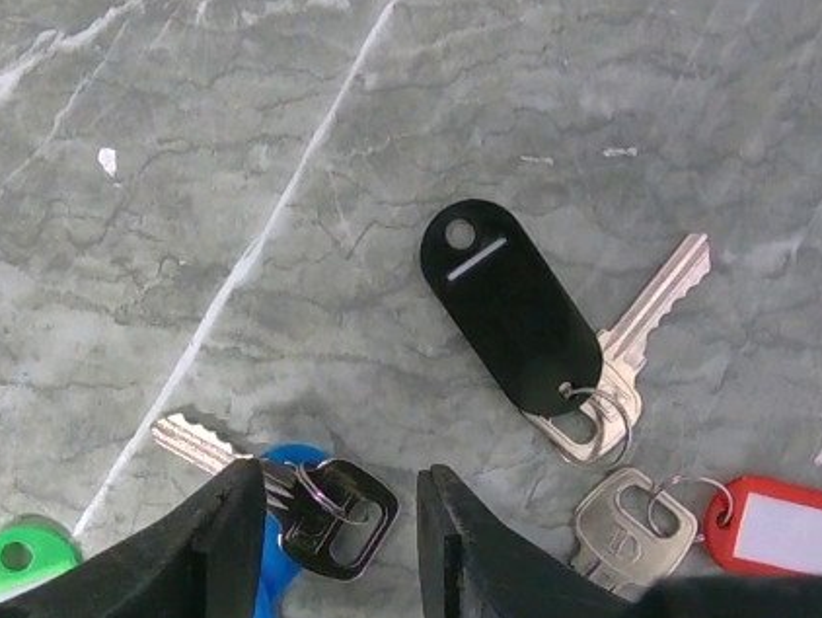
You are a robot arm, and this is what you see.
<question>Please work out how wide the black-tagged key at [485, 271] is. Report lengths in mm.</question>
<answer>About 22 mm, judging by the image.</answer>
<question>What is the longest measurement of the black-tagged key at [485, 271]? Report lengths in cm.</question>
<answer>I'd say 5 cm.</answer>
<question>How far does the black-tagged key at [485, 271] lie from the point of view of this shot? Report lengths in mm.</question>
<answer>Roughly 156 mm from the viewpoint.</answer>
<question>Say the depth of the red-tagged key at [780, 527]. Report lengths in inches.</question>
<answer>Looks like 6 in.</answer>
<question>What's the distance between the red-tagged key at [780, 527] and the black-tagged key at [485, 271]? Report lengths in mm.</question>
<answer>About 84 mm apart.</answer>
